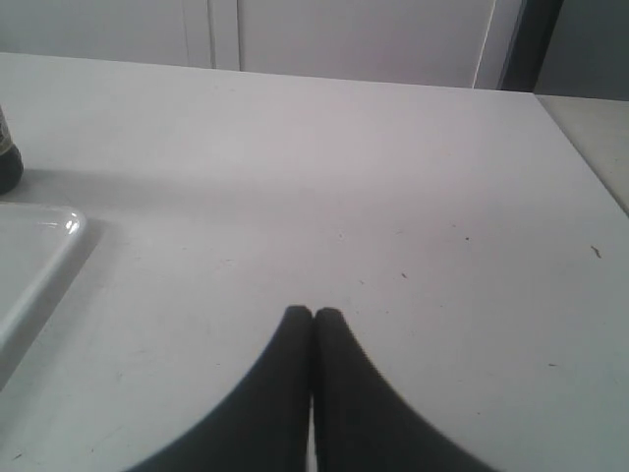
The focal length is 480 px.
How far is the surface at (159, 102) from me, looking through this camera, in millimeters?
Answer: Approximately 604 mm
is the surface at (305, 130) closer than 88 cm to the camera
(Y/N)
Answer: Y
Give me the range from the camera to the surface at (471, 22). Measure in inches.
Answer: Approximately 40.9 in
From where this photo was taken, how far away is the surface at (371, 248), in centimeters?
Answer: Approximately 39.6 cm
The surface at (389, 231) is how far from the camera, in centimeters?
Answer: Approximately 41.6 cm
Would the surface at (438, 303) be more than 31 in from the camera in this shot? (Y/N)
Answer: N
